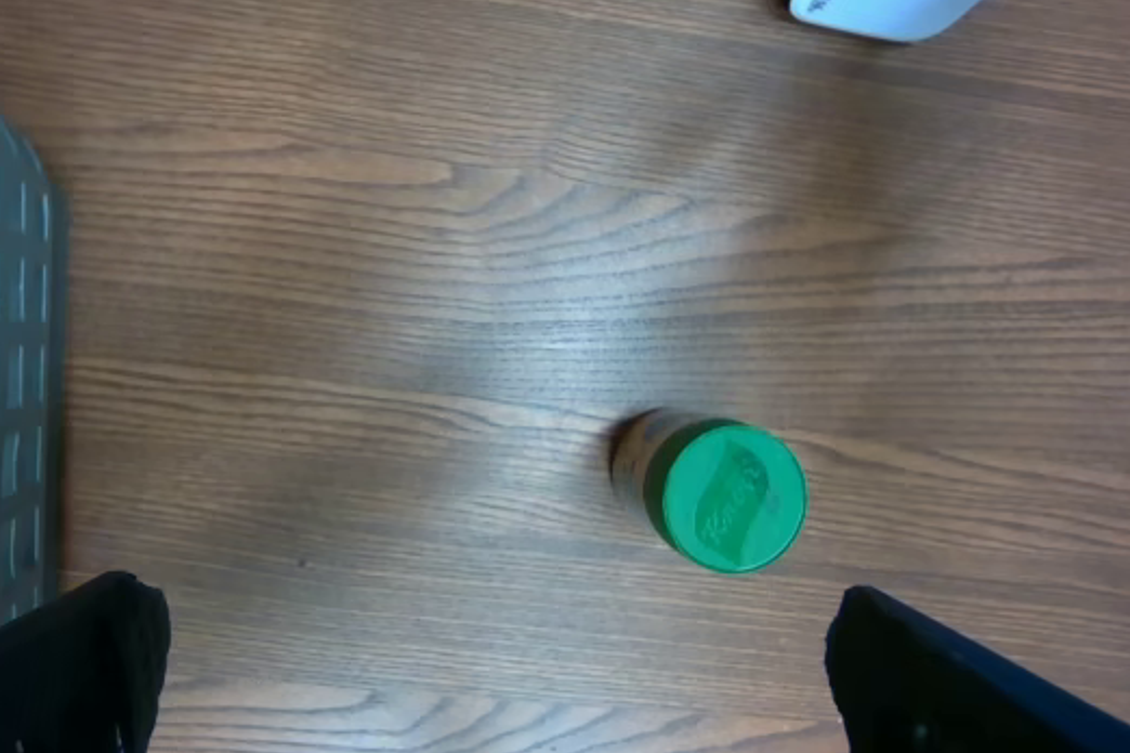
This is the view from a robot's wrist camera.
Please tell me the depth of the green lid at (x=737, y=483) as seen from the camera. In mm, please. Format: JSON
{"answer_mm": 303}

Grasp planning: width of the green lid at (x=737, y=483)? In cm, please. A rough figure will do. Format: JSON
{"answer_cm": 6}

